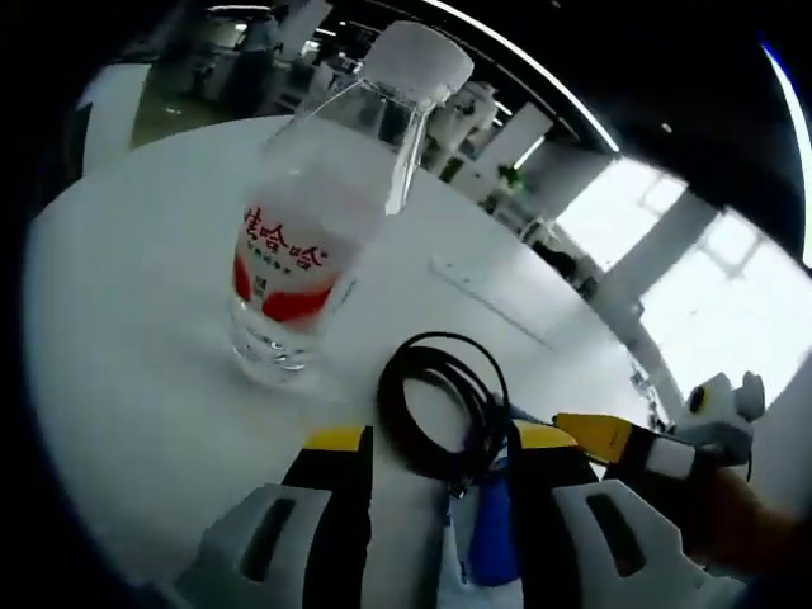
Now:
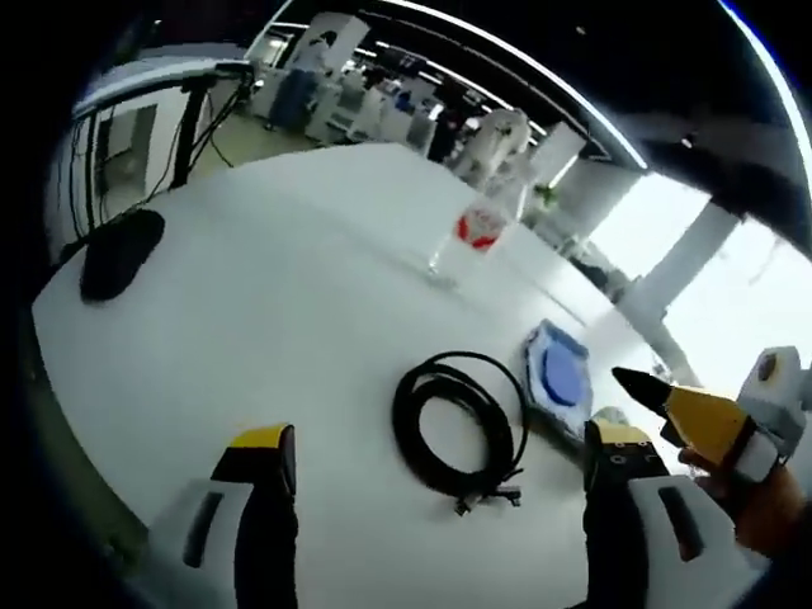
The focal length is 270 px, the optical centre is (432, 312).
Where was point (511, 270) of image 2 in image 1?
[447, 291]
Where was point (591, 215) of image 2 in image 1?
[558, 197]
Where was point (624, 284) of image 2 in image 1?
[594, 272]
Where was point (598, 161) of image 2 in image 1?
[566, 143]
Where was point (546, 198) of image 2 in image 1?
[510, 179]
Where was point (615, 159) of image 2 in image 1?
[585, 141]
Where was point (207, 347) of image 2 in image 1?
out of view
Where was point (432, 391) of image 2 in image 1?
moved
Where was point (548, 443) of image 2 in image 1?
out of view
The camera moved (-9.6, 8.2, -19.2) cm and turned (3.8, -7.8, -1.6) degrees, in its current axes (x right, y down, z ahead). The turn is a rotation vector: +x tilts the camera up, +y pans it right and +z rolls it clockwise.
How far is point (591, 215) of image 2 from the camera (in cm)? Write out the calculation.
Match in image 1: (558, 197)
Lens distortion: too large to triangulate
Depth ~ 417.3 cm
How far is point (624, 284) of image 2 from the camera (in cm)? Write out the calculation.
Match in image 1: (594, 272)
Lens distortion: too large to triangulate
Depth ~ 240.8 cm
